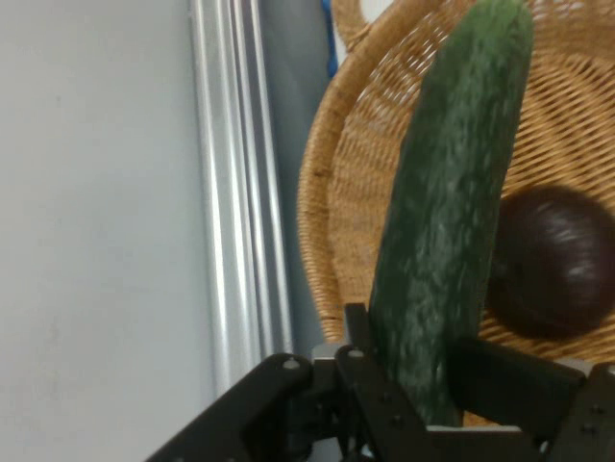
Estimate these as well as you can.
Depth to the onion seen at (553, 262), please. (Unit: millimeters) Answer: 291 mm
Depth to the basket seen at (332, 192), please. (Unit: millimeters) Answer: 387 mm
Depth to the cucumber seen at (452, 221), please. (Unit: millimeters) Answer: 161 mm
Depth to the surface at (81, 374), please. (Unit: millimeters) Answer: 483 mm
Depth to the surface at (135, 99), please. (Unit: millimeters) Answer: 592 mm
